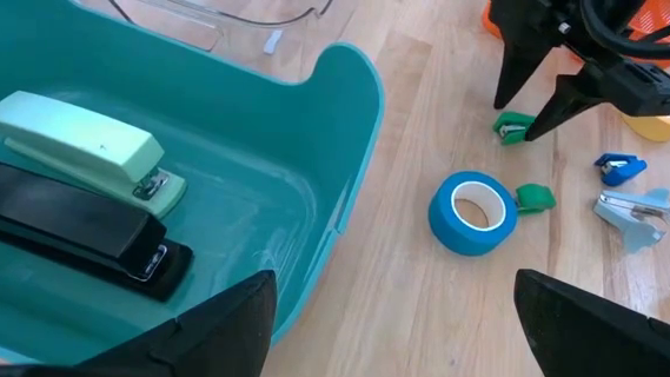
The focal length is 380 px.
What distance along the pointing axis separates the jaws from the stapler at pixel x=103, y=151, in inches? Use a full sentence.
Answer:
The forward offset of the stapler at pixel x=103, y=151 from the gripper's fingertips along the gripper's axis is 4.6 inches.
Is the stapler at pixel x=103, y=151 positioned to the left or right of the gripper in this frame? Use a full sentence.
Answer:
To grasp the stapler at pixel x=103, y=151, the jaws have to slide left.
